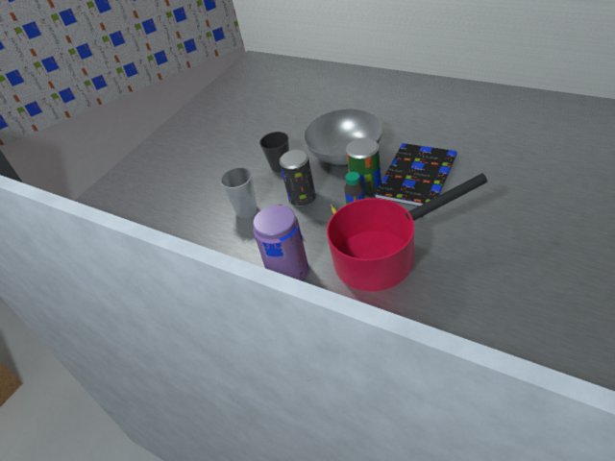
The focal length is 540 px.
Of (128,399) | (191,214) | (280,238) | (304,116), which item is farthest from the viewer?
(304,116)

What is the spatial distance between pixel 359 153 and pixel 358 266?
303 millimetres

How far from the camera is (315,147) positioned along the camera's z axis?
137.8 cm

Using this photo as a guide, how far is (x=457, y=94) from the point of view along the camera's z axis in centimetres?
148.5

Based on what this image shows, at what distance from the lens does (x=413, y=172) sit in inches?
49.83

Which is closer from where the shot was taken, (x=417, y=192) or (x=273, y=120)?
(x=417, y=192)

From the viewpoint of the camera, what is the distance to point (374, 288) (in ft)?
3.43

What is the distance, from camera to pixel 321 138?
1.40 metres

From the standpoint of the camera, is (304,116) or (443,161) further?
(304,116)

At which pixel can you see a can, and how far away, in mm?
(298, 178), 1194 mm

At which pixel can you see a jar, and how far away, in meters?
(281, 241), 1.000 meters

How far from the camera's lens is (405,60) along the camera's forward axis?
1588 mm

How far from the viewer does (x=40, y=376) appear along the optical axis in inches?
85.30

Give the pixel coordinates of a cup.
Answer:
(242, 193)

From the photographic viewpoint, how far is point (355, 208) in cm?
111.3

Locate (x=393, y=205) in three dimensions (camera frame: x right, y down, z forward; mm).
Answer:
(174, -52, 1086)

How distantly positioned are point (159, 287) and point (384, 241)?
54.9 centimetres

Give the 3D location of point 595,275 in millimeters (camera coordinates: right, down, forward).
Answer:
(536, 83, 998)

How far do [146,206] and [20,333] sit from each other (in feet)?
4.61

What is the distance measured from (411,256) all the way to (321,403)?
419mm
